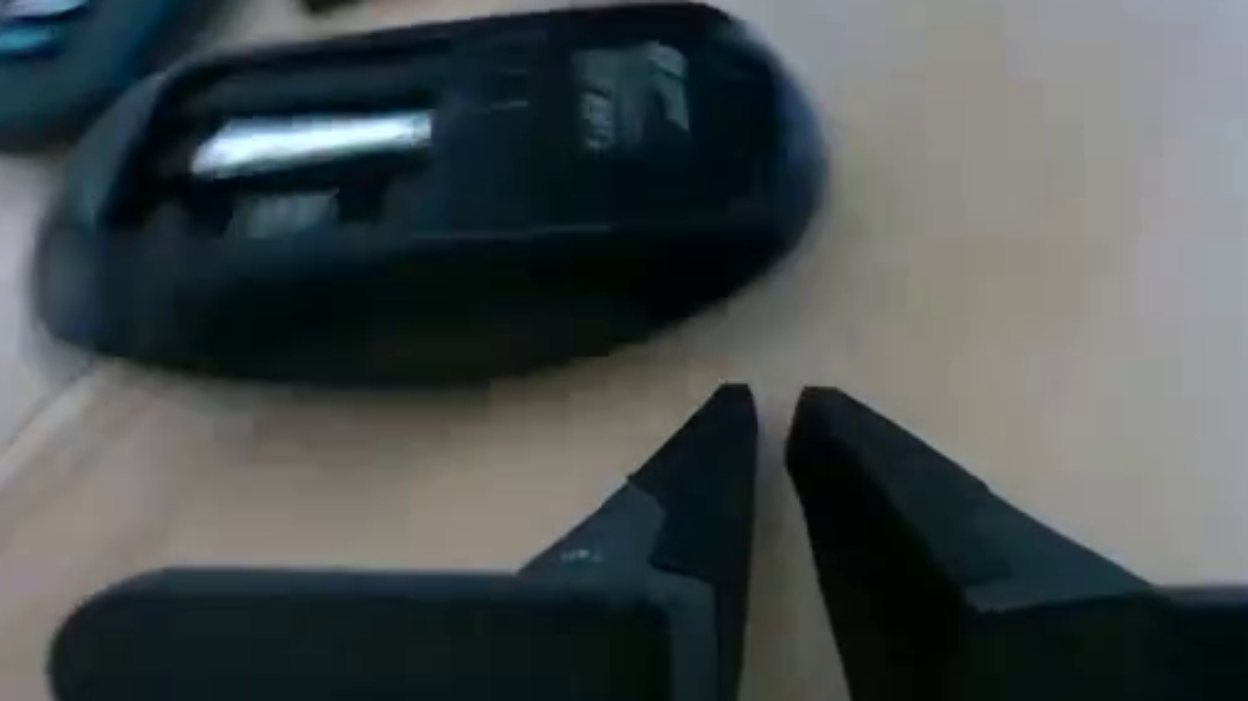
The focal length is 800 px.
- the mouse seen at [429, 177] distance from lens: 4 in.
